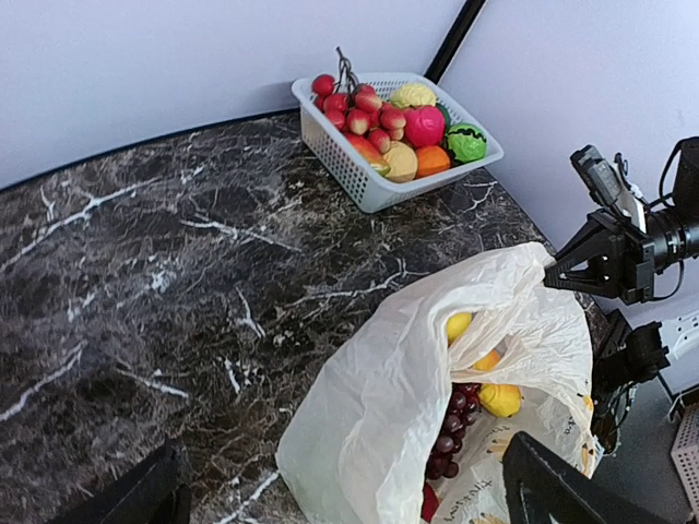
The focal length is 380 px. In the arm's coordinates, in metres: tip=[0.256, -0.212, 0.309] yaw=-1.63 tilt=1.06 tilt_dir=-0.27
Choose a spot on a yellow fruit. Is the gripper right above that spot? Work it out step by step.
Yellow fruit: pixel (500, 399)
Spot straight below the gripper: (246, 479)
Gap right in the picture: about 0.273 m
Gap up in the picture: about 0.083 m
Picture right, in the arm's axes = (cos(yaw), sin(yaw)) = (cos(-1.63), sin(-1.63)) = (-0.059, -0.998)
Picture up, in the arm's axes = (-sin(yaw), cos(yaw)) = (0.998, -0.059)
Move = gap right * picture right + gap up * picture up = 0.273 * (-0.059, -0.998) + 0.083 * (0.998, -0.059) = (0.067, -0.277) m
Target = tip + move = (0.256, -0.212) + (0.067, -0.277) = (0.323, -0.489) m
Length of the move = sqrt(0.067^2 + (-0.277)^2) = 0.285 m
Lined up (within 0.02 m)? 0.285 >= 0.02, so no
